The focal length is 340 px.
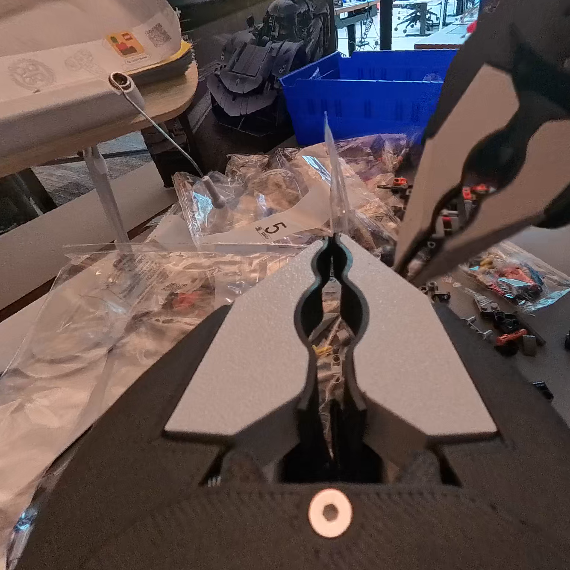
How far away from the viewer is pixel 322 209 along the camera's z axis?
0.34 metres

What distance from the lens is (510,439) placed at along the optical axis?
0.06m

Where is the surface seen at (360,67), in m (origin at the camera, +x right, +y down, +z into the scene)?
(0.149, -0.409, 0.619)

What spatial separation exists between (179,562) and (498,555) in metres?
0.04

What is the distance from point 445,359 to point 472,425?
0.053 feet

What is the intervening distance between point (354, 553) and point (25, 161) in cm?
24.9

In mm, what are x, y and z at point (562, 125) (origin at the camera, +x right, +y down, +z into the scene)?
(119, -68, 128)

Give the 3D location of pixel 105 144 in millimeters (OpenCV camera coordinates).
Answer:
(-1335, -1096, 2867)

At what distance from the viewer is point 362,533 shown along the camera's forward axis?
0.05 meters

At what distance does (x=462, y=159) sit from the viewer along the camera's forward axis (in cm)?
14.2

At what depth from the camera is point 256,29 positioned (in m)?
0.49

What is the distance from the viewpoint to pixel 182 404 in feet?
0.24

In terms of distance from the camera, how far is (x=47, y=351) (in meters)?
0.30

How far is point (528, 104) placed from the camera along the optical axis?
0.468 ft

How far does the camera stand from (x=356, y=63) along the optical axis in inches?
24.41

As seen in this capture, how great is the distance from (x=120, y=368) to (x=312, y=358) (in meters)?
0.24
